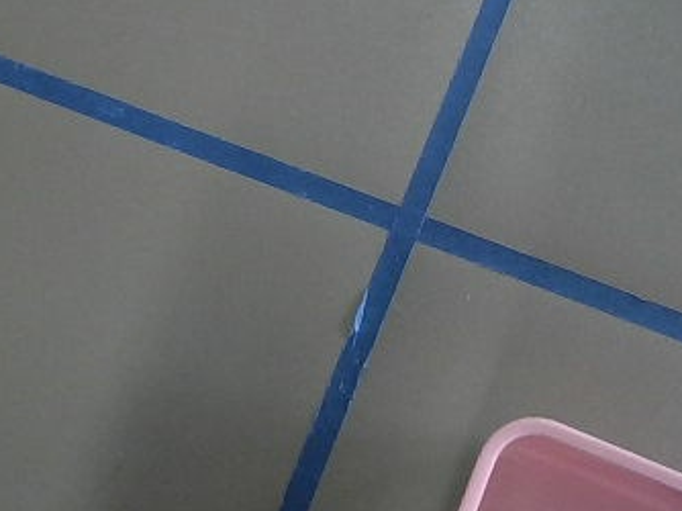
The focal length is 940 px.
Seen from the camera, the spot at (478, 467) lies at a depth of 32.7 centimetres.
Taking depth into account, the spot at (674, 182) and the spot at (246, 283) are 16.3 centimetres apart.
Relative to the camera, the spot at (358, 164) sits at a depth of 35.4 centimetres.
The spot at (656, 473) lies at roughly 32.6 centimetres from the camera.
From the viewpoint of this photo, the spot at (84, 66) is 36.9 centimetres away.
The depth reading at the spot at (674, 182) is 34.2 centimetres.
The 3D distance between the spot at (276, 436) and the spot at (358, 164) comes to 10.3 centimetres.
